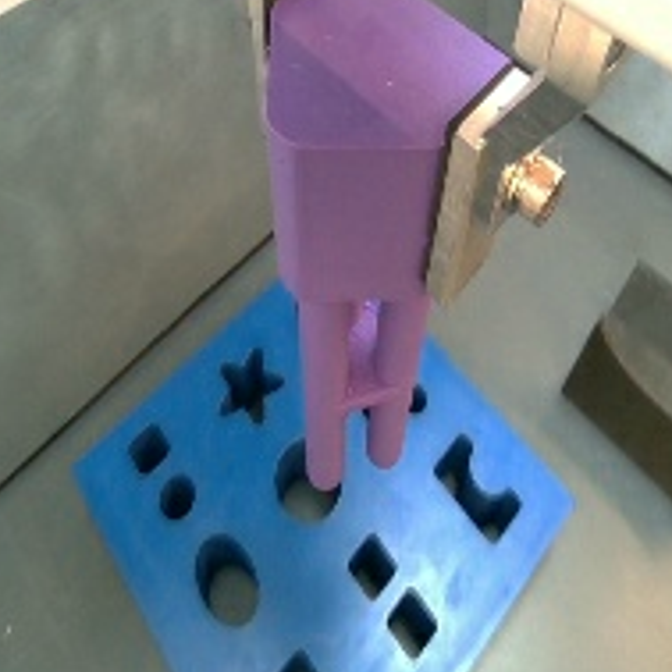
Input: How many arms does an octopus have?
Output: An octopus has eight arms.
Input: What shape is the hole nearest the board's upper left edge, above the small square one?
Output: It is shaped like a five-pointed star.
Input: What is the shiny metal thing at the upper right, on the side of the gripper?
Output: A bolt or screw head
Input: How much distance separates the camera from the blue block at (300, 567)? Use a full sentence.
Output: Looking through the camera, the blue block at (300, 567) is about 33.2cm away.
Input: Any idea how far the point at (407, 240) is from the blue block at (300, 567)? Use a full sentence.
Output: The vector from the point at (407, 240) to the blue block at (300, 567) has a length of 22.6cm.
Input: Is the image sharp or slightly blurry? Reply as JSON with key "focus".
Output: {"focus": "slightly blurry"}
